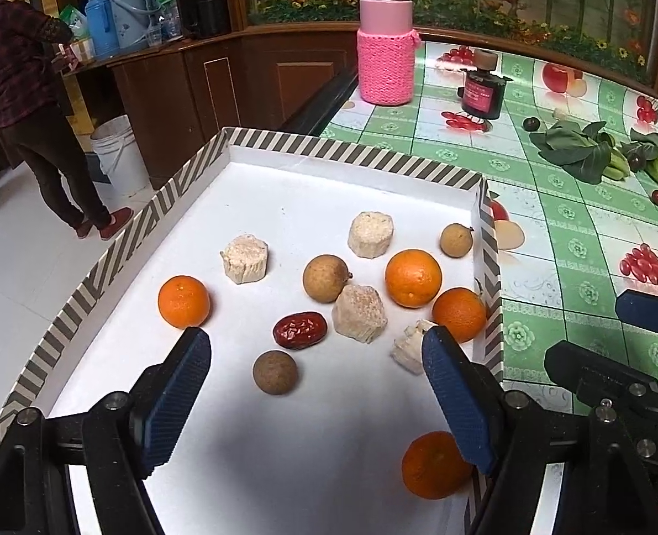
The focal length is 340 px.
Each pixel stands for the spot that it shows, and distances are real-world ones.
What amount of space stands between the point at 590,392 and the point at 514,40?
131.6cm

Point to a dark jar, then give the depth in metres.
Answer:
(483,90), 0.364 metres

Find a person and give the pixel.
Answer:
[34, 99]

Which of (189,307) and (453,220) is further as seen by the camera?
(453,220)

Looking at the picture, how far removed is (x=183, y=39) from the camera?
1.060 meters

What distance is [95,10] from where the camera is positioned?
88.4cm

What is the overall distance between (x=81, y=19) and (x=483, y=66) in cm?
170.0

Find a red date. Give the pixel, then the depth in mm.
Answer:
(300, 331), 177 mm

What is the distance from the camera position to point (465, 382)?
0.262ft

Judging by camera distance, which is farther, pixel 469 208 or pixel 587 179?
pixel 587 179

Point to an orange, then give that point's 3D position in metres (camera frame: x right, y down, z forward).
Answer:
(435, 465), at (0.045, 0.083, 0.121)

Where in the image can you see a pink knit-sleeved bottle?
[386,43]

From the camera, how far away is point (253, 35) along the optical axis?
41.92 inches

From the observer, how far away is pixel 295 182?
27.6 centimetres

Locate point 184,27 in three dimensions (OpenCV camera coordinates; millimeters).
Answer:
(-582, -959, 1030)

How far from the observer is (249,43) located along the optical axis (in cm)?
109.5

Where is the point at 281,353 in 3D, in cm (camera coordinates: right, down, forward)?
(-2.4, 4.4, 16.8)

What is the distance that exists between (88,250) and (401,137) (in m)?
1.552

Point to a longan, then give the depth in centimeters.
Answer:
[275, 372], 15.9 centimeters

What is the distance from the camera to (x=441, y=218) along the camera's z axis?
0.253 m

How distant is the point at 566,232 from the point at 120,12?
5.079 ft

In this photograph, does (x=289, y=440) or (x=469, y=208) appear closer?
(x=289, y=440)

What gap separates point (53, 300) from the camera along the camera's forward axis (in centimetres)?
112.0
